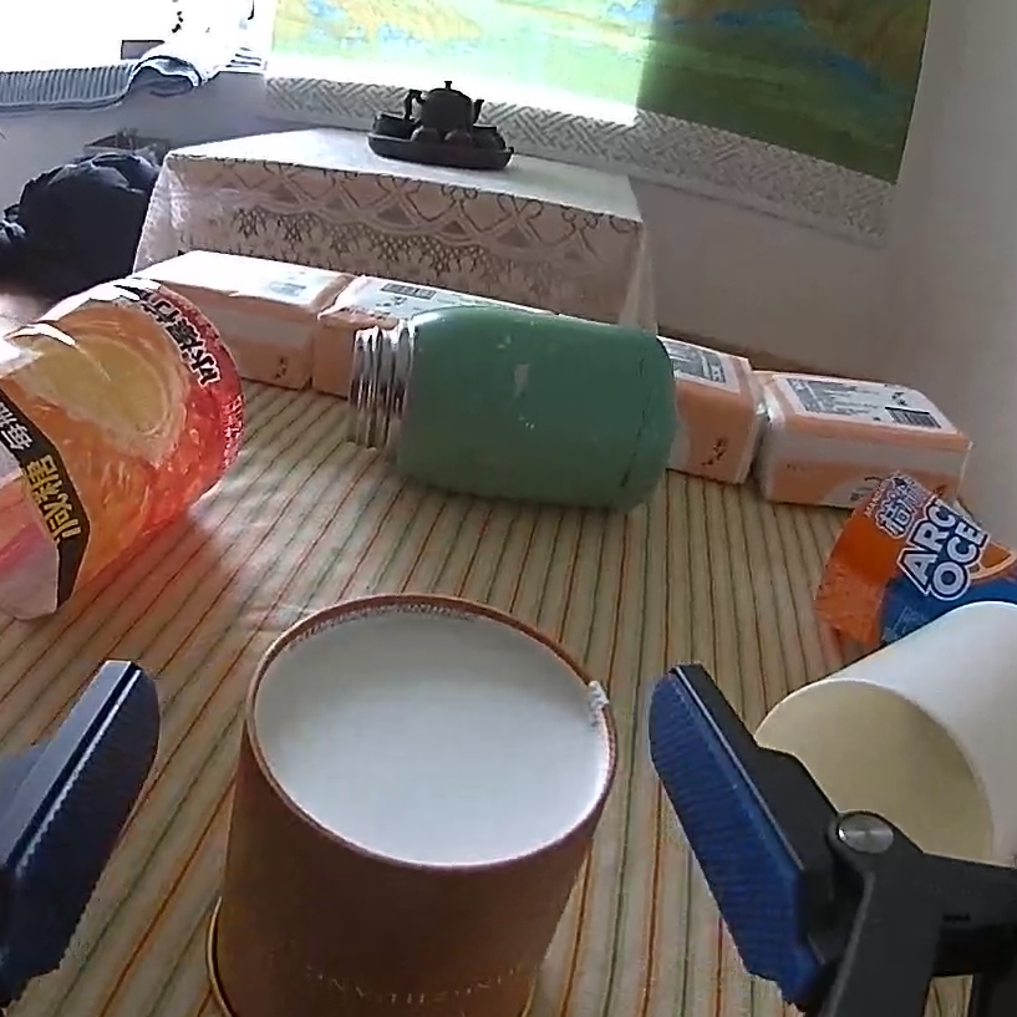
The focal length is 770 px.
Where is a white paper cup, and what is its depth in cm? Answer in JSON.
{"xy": [954, 731], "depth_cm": 11.8}
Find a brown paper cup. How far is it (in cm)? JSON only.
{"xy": [413, 825], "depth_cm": 8.6}
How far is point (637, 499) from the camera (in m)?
0.295
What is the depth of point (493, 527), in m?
0.297
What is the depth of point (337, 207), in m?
1.022
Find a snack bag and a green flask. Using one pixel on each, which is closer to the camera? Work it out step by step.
Snack bag: pixel (40, 454), depth: about 18.2 cm
Green flask: pixel (476, 398), depth: about 27.5 cm
Comparison: 18.2 < 27.5
Closer: snack bag
